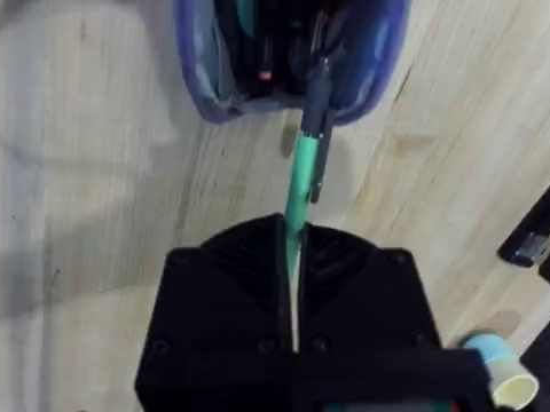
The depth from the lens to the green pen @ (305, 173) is 182 millimeters.
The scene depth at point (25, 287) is 333 millimeters.
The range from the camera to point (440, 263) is 405 millimeters.
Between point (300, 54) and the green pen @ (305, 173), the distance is 83 millimeters.
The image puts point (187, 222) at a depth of 327 millimeters.
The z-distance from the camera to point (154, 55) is 260 millimeters.
